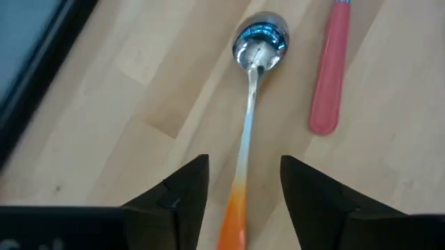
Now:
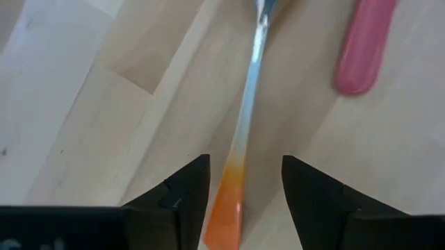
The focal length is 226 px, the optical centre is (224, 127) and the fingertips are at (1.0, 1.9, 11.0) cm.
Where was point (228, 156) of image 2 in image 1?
[234, 184]
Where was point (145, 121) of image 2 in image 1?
[169, 159]
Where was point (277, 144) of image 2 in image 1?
[269, 175]
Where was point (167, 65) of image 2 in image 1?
[186, 116]
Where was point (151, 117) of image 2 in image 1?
[173, 156]
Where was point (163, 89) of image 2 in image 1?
[183, 134]
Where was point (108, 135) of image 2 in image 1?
[139, 171]
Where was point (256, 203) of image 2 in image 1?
[257, 220]
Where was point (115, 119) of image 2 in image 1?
[145, 159]
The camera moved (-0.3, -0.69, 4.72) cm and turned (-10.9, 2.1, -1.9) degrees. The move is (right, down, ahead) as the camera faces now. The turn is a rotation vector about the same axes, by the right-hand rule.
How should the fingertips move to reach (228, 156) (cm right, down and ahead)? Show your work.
Match in image 1: (234, 184)
Lens distortion: small
Corrected for the turn = (234, 184) rotated by (10.9, -2.1, 1.9) degrees = (224, 140)
Shift in y = 140 − 156 = -16 px
Pixels from centre = 140 − 127 = 13 px
Depth = (focal length × move down − pixels from centre × move ahead) / shift = (226 × (-0.69) − 13 × 4.72) / (-16) = (-155.94 − 61.36) / (-16) = -217.3 / (-16) = 13.6 cm
Right of the camera = (x − centre x) × depth / focal length = (228 − 224) × 13.6 / 226 = 0.2 cm
Down from the camera = (y − centre y) × depth / focal length = (156 − 127) × 13.6 / 226 = 1.7 cm
Offset = (right, down, depth) − fingertips = (0.2, 1.7, 13.6) − (1.0, 1.9, 11.0) = (-0.8, -0.2, 2.6) cm
Between the fingers? no
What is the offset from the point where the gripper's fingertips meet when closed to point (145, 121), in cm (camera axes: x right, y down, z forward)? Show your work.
Match in image 1: (169, 159)
Lens distortion: small
Corrected for the turn = (169, 159) rotated by (10.9, -2.1, 1.9) degrees = (160, 114)
Shift in x = 160 − 145 = 15 px
Pixels from centre = 160 − 224 = -64 px
Depth = (focal length × move right − pixels from centre × move ahead) / shift = (226 × (-0.3) − (-64) × 4.72) / 15 = (-67.8 − (-302.08)) / 15 = 234.28 / 15 = 15.6 cm
Right of the camera = (x − centre x) × depth / focal length = (145 − 224) × 15.6 / 226 = -5.5 cm
Down from the camera = (y − centre y) × depth / focal length = (121 − 127) × 15.6 / 226 = -0.4 cm
Offset = (right, down, depth) − fingertips = (-5.5, -0.4, 15.6) − (1.0, 1.9, 11.0) = (-6.5, -2.3, 4.6) cm
Between the fingers? no
